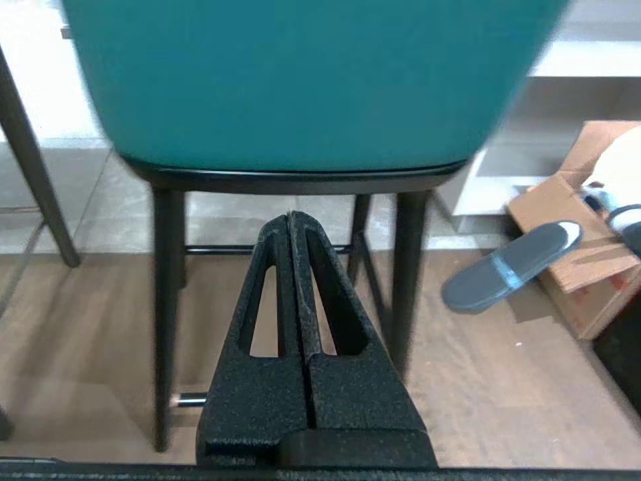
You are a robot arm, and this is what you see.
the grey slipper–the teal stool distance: 0.84 m
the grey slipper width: 0.10 m
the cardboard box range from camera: 0.99 m
